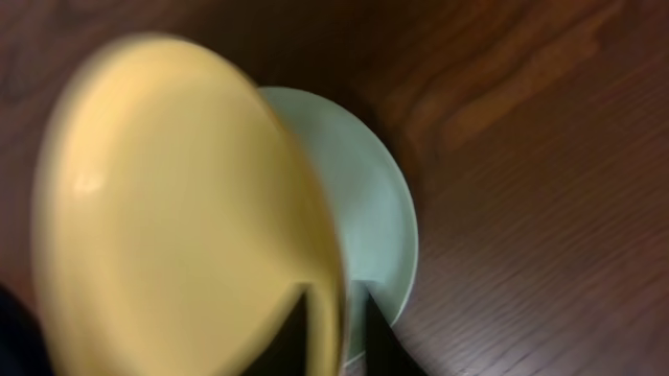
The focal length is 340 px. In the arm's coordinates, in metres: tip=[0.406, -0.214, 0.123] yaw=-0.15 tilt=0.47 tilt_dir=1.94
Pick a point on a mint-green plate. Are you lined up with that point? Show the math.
Mint-green plate: pixel (368, 194)
Where the gripper would land: (380, 237)
Error right in the image ≈ -0.008 m
Error up in the image ≈ 0.027 m
Image right, in the arm's axes = (cos(yaw), sin(yaw)) = (cos(-0.15), sin(-0.15)) = (0.989, -0.149)
Image up, in the arm's axes = (-sin(yaw), cos(yaw)) = (0.149, 0.989)
Move = error right × image right + error up × image up = -0.008 × (0.989, -0.149) + 0.027 × (0.149, 0.989) = (-0.004, 0.028) m
New position = tip + move = (0.406, -0.214) + (-0.004, 0.028) = (0.402, -0.186) m
Length of the move = √((-0.004)² + 0.028²) = 0.028 m
Lined up (within 0.02 m)? 0.028 ≥ 0.02, so no
